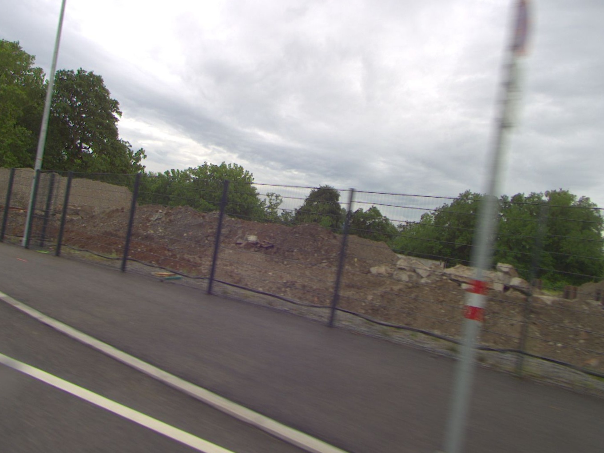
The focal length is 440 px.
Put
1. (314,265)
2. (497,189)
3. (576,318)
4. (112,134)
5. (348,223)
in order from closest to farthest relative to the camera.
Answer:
(497,189)
(348,223)
(576,318)
(314,265)
(112,134)

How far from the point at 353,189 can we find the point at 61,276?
5526mm

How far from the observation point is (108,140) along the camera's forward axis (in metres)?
65.5

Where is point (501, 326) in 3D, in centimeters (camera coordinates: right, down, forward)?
(607, 297, 1424)

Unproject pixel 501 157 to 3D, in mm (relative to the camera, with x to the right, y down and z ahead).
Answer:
(1377, -463, 3231)

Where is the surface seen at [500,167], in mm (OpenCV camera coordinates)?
(1375, -397, 3236)

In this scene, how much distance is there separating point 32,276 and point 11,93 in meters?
59.7

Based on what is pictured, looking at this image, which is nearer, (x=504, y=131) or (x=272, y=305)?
(x=504, y=131)

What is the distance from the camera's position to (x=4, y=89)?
5221cm

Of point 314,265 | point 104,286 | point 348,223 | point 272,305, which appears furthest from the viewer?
point 314,265

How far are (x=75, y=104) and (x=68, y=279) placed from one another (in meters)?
66.0

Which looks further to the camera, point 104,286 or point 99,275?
point 99,275

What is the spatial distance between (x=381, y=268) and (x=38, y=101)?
58.4m

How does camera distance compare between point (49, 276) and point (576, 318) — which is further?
point (576, 318)

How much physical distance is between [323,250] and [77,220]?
1863 centimetres

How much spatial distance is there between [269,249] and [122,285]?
16348 millimetres

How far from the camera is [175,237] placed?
1004 inches

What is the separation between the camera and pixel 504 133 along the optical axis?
326 cm

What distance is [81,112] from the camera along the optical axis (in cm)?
6515

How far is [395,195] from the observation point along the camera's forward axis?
6533 mm

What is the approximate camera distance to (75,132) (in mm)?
64929

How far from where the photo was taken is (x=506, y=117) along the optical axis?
316 cm

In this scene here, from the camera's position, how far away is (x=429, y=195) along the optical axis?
20.7ft
